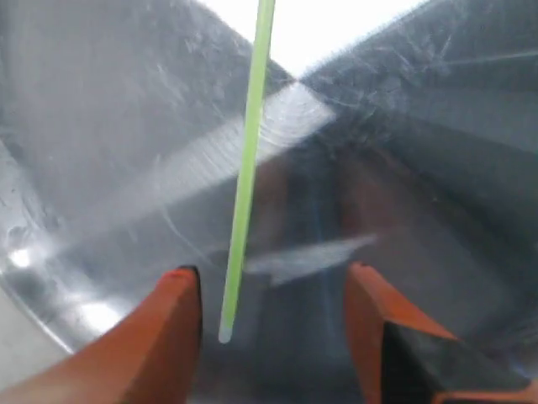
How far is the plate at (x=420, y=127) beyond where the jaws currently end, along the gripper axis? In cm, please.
Approx. 3.1 cm.

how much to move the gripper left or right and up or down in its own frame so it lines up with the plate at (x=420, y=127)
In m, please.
Move 0.048 m to the right and 0.041 m up.

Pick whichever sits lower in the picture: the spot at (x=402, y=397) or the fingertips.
In the picture, the spot at (x=402, y=397) appears lower than the fingertips.

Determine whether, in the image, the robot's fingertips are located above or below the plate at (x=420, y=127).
The robot's fingertips appear below the plate at (x=420, y=127) in the image.

